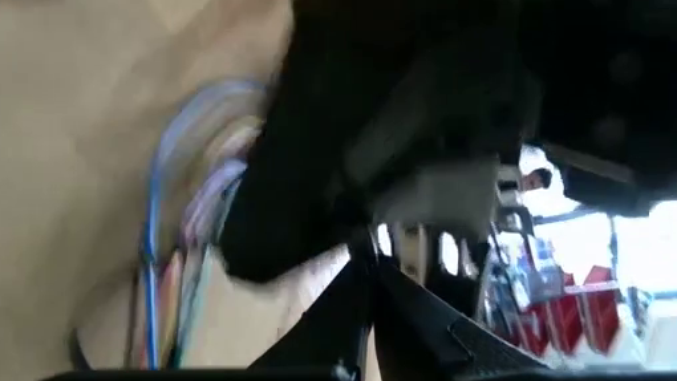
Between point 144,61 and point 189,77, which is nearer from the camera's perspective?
point 144,61

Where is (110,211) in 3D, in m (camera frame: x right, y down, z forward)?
(-0.080, 0.007, 0.148)

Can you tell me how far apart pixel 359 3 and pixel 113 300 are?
12.0 centimetres

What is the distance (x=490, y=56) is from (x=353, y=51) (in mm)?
33

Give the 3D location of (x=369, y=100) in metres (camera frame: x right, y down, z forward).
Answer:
(0.007, -0.020, 0.098)

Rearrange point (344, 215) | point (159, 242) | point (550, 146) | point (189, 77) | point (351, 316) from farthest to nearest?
1. point (189, 77)
2. point (159, 242)
3. point (550, 146)
4. point (344, 215)
5. point (351, 316)

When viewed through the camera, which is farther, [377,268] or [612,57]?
[612,57]

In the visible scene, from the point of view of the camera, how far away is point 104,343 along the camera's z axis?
134 millimetres

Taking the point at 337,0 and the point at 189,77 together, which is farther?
the point at 189,77

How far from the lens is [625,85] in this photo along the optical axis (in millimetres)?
119

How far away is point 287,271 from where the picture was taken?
84 millimetres

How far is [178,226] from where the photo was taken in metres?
0.175

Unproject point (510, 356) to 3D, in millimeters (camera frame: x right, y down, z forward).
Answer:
(24, 23, 60)

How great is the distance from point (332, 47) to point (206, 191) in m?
0.107

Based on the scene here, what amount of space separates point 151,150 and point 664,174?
0.570 feet

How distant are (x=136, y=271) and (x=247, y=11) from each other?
7.11 inches

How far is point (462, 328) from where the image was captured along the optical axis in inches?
2.72

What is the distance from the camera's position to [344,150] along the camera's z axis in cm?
8.9

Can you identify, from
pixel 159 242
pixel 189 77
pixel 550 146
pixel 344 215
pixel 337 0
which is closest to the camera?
pixel 344 215

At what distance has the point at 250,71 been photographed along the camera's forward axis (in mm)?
253

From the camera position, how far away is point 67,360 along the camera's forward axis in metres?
0.123

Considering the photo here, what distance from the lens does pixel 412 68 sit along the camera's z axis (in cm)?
9.7
